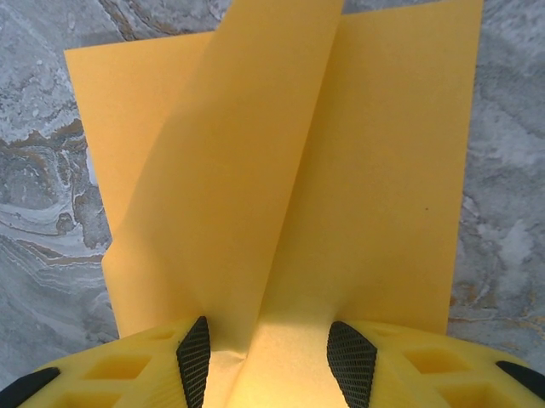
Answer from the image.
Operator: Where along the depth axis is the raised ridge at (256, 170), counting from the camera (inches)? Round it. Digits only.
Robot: 3
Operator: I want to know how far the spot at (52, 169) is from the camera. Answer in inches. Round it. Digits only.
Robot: 4
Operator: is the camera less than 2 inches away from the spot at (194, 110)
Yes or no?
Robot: No
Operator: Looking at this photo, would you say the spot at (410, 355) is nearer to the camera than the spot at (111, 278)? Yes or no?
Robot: Yes
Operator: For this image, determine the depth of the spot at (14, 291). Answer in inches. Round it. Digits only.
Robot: 5
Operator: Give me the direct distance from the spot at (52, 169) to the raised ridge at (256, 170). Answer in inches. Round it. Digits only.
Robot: 3
